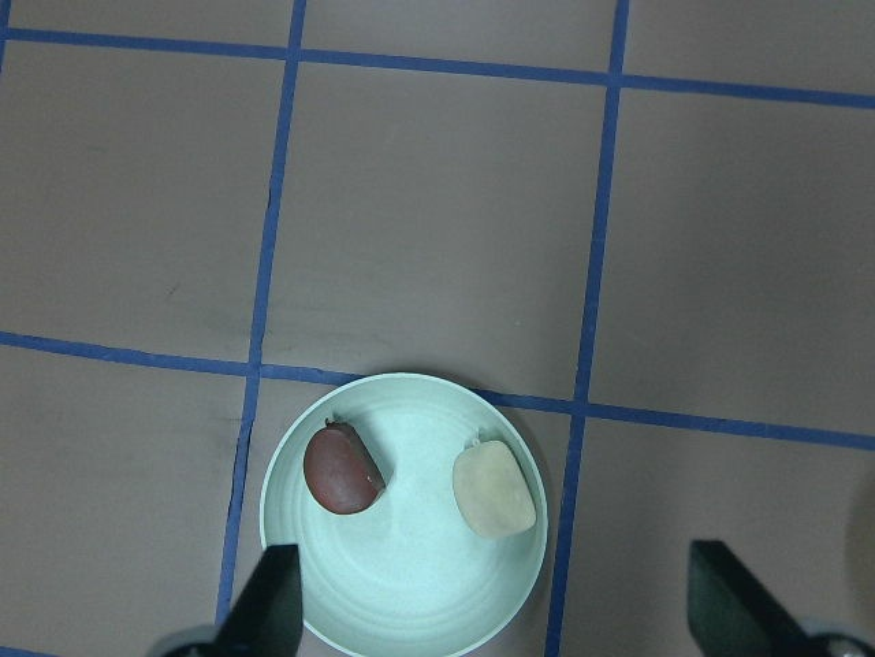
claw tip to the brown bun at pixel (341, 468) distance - 11 in
